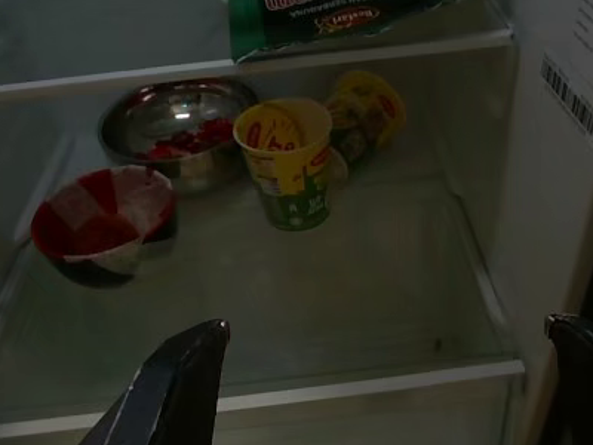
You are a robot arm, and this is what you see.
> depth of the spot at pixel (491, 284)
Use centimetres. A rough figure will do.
~49 centimetres
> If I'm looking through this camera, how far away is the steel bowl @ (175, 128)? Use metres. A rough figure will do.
~0.65 metres
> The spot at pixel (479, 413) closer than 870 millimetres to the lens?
yes
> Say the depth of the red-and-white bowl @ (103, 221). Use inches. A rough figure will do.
~22 inches
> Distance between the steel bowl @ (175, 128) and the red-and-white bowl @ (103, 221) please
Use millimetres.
~142 millimetres
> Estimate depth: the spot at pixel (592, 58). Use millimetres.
~276 millimetres
